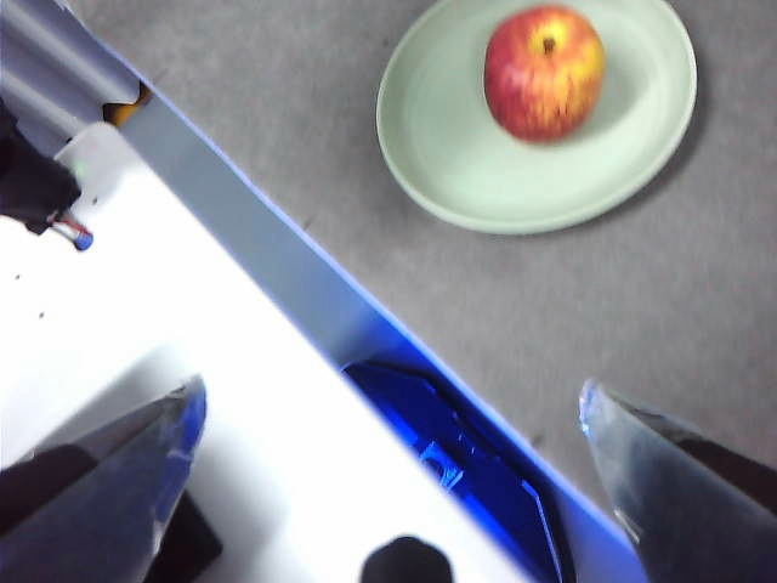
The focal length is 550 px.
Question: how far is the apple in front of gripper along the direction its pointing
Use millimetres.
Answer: 212 mm

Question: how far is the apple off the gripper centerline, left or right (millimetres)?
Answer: 82 mm right

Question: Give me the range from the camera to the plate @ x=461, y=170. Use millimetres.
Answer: 375 mm

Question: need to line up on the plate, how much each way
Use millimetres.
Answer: 44 mm right and 13 mm up

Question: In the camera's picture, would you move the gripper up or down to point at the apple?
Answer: up

